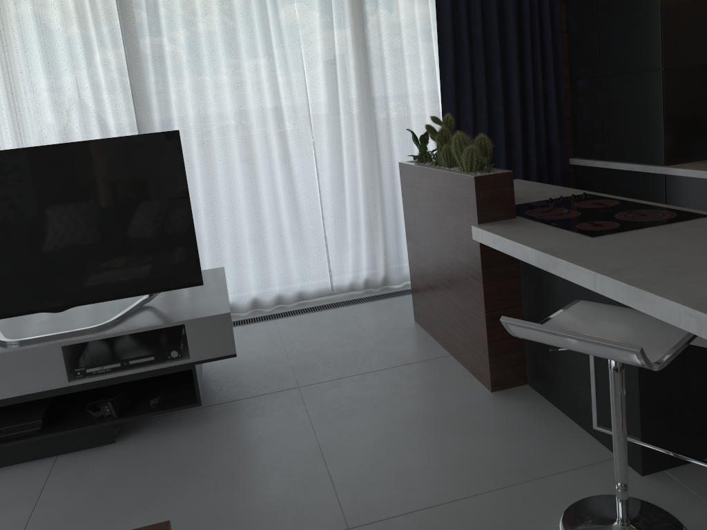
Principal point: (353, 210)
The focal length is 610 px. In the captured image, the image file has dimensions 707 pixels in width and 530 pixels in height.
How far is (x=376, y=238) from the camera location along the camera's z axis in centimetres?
429

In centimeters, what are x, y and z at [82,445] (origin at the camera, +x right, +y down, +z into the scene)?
(-115, 99, 258)

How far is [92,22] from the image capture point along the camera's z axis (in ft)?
12.3

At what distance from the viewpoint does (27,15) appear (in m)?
3.68

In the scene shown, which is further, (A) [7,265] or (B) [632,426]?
(A) [7,265]

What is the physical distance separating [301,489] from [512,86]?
316 centimetres

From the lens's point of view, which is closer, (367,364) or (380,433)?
(380,433)

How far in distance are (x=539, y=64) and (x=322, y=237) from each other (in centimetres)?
198

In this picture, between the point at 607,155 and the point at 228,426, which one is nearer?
the point at 228,426

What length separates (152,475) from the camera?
7.70 feet

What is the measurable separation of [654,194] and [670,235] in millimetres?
1825

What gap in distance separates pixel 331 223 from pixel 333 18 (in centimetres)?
139

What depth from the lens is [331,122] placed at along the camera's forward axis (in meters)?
4.13

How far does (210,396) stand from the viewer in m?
2.97

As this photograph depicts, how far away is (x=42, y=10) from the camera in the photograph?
3630 mm

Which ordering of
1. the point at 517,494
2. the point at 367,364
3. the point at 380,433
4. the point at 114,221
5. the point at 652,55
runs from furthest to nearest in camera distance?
1. the point at 652,55
2. the point at 367,364
3. the point at 114,221
4. the point at 380,433
5. the point at 517,494

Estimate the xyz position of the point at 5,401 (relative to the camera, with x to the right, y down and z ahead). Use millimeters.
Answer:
(-1388, 762, 2435)

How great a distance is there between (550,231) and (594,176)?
2.19 m

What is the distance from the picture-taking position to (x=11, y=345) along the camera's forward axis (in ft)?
8.17

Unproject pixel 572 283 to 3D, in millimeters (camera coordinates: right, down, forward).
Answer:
(807, 269, 2253)

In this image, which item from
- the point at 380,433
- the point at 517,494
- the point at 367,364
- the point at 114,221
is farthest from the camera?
the point at 367,364

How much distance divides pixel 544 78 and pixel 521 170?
703 mm

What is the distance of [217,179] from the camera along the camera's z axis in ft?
13.2
